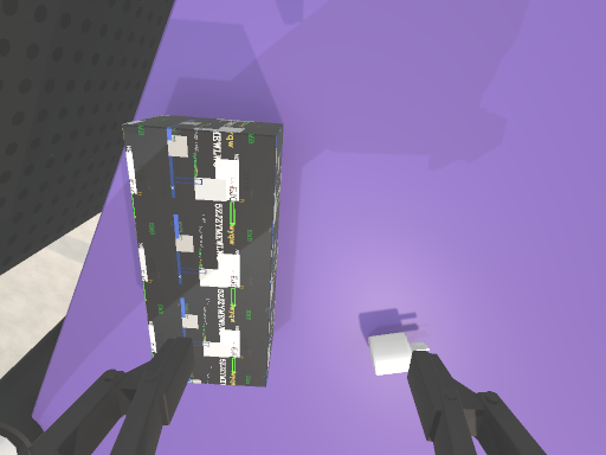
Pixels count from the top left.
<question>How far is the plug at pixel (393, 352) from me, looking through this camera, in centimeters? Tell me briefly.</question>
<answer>The depth of the plug at pixel (393, 352) is 30.5 centimeters.</answer>
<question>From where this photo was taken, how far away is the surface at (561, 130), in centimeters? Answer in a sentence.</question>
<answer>From the viewpoint of this photo, the surface at (561, 130) is 25.7 centimeters away.</answer>
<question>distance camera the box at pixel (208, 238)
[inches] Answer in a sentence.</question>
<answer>In this image, the depth of the box at pixel (208, 238) is roughly 8.8 inches.</answer>
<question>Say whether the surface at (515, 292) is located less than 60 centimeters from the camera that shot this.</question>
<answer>yes</answer>
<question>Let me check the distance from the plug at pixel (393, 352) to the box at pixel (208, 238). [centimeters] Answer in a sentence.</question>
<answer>The vector from the plug at pixel (393, 352) to the box at pixel (208, 238) has a length of 19.5 centimeters.</answer>
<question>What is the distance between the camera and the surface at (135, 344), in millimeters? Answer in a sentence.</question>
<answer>Along the camera's viewing axis, the surface at (135, 344) is 340 millimeters out.</answer>
